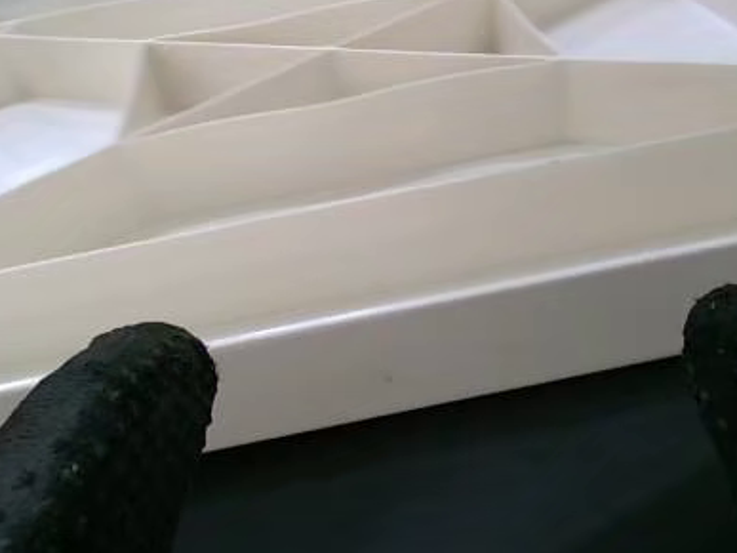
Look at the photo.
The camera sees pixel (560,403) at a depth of 0.173 m.
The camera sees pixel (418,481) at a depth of 0.168 m.
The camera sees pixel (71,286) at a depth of 0.154 m.
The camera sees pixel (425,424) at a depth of 0.176 m.
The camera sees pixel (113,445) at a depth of 0.072 m.
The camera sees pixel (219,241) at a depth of 0.155 m.
